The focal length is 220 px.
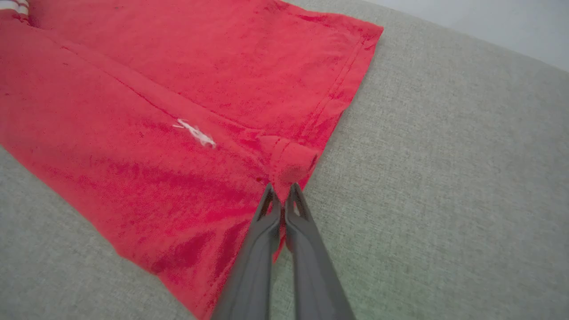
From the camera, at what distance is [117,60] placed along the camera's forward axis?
6.35 inches

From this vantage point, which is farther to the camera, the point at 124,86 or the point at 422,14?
the point at 422,14

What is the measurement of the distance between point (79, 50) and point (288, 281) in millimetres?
221

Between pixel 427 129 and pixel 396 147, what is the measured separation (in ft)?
0.104

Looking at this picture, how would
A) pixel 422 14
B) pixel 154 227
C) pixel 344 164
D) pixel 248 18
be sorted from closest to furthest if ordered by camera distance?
pixel 154 227
pixel 344 164
pixel 248 18
pixel 422 14

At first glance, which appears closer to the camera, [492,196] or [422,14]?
[492,196]

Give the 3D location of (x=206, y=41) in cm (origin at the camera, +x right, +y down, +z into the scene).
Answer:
(-6.4, -9.7, 17.8)

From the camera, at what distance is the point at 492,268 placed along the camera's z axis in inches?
4.53

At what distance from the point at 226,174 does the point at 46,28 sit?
225mm

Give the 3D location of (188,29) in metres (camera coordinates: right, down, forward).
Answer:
(-0.083, -0.111, 0.184)

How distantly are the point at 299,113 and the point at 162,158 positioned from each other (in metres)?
0.089

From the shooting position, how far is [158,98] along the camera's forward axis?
13.8 cm

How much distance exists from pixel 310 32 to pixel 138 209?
0.631 ft

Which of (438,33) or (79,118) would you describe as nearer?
(79,118)

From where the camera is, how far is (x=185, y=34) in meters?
0.181

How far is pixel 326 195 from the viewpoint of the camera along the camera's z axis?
127 millimetres

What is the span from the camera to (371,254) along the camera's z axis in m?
0.115

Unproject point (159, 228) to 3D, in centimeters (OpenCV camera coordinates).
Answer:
(-6.3, 3.5, 11.0)

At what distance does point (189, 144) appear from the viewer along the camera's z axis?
5.04 inches

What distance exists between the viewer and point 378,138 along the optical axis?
0.147 m

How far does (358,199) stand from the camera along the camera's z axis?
0.127 meters

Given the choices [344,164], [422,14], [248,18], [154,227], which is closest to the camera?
[154,227]

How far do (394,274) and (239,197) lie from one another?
3.55 inches
